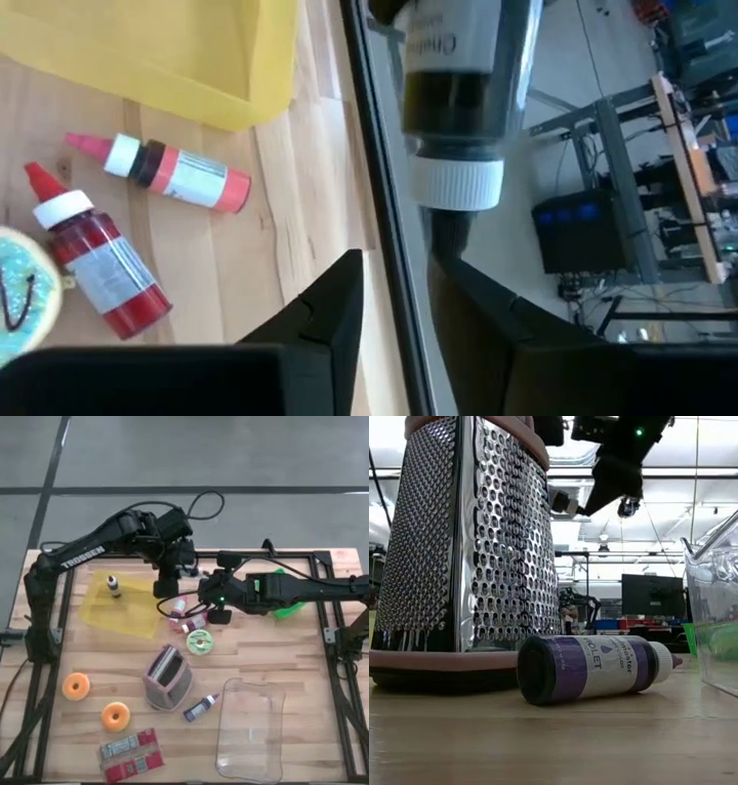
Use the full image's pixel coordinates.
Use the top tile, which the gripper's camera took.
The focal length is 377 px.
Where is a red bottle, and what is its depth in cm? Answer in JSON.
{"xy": [98, 256], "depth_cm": 22.3}
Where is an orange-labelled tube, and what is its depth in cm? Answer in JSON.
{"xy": [174, 172], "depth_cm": 26.3}
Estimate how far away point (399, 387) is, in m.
0.396
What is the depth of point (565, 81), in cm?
353.8
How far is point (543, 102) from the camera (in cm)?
306.3
